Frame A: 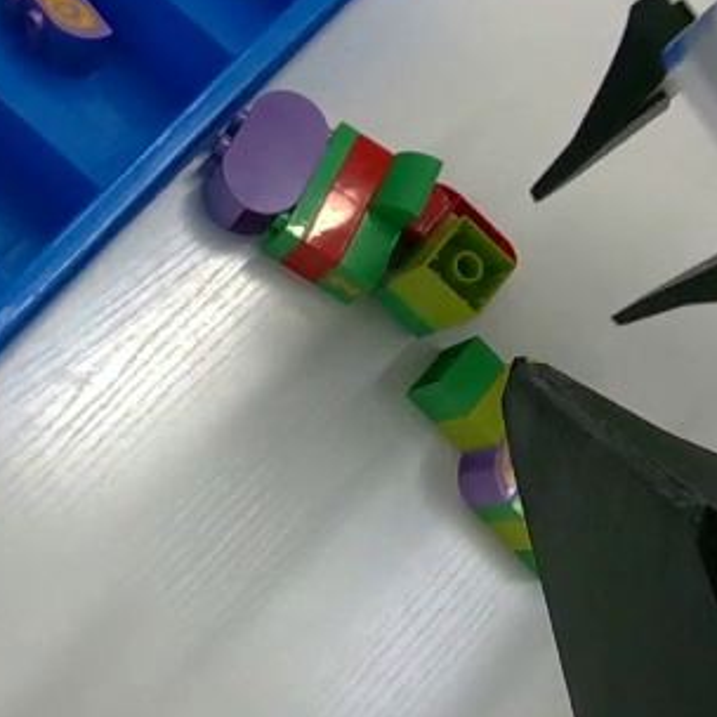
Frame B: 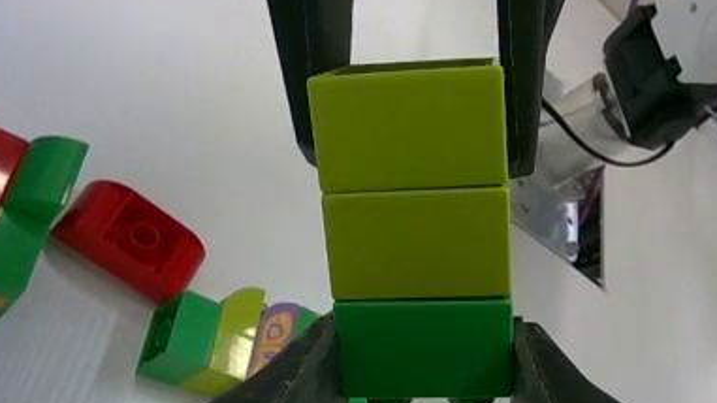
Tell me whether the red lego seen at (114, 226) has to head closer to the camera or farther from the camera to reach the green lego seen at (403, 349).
closer
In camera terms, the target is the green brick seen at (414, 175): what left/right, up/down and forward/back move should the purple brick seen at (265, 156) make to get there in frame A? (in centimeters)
6.6 right, 0.7 down, 0.8 forward
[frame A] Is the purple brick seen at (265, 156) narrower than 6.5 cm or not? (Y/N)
Y.
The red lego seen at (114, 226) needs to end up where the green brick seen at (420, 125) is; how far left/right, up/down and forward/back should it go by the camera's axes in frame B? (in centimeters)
14.6 right, 1.1 up, 20.0 back
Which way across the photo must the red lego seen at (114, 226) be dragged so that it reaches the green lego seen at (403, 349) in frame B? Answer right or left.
right
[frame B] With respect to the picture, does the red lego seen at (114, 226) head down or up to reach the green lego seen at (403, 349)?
down
